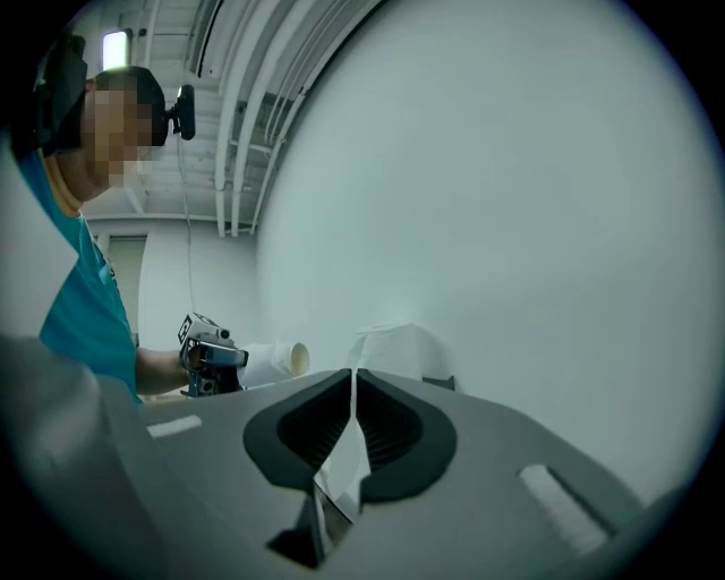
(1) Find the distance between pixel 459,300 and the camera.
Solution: 0.226 m
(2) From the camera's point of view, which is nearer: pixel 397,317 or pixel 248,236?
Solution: Pixel 397,317
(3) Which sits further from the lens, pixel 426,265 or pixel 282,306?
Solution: Pixel 282,306
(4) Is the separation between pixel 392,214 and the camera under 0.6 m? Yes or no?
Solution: Yes
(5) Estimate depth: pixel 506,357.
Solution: 0.172 m
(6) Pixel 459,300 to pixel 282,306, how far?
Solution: 0.943 m
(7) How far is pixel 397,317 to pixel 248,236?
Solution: 2.549 m
